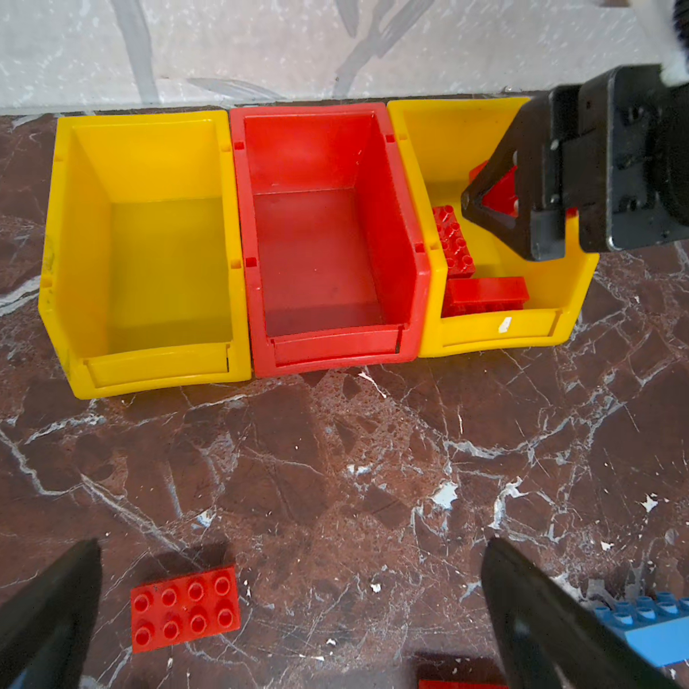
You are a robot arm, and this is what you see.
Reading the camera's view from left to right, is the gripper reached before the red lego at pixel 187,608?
no
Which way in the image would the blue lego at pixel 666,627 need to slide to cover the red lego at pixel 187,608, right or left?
left
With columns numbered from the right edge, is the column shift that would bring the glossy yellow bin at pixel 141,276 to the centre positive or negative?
negative
